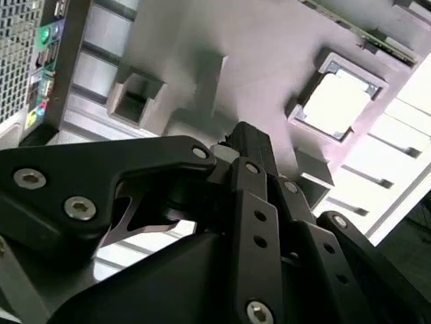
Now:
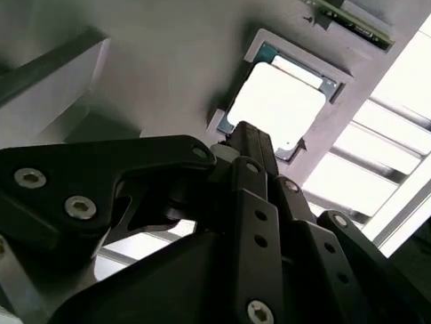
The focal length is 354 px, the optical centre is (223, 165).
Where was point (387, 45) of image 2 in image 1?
[412, 64]
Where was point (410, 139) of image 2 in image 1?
[423, 126]
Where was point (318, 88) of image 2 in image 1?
[365, 90]
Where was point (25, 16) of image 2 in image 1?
[171, 42]
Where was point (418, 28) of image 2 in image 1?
[429, 53]
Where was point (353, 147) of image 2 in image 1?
[382, 132]
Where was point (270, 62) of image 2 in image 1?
[335, 73]
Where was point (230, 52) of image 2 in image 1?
[306, 66]
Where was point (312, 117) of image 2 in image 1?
[360, 110]
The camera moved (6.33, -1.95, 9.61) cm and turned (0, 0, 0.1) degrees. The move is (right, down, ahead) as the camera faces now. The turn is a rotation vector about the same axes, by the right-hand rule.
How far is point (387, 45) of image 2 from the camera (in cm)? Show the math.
Same point in image 1: (412, 64)
Lens distortion: small
Without the rotation = (412, 64) rotated by (0, 0, -0.1) degrees = (412, 64)
Parallax in x = 412 - 387 = 25 px
Pixels from centre = 412 - 223 = 189 px
Depth = (focal length · move right - pixels from centre · move ahead) / parallax = (354 · 6.33 - 189 · 9.61) / 25 = (2240.82 - 1816.29) / 25 = 424.53 / 25 = 17.0 cm
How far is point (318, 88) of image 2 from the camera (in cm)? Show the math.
Same point in image 1: (365, 90)
Lens distortion: small
Without the rotation = (365, 90) rotated by (0, 0, -0.1) degrees = (365, 90)
Parallax in x = 365 - 318 = 47 px
Pixels from centre = 365 - 223 = 142 px
Depth = (focal length · move right - pixels from centre · move ahead) / parallax = (354 · 6.33 - 142 · 9.61) / 47 = (2240.82 - 1364.62) / 47 = 876.2 / 47 = 18.6 cm
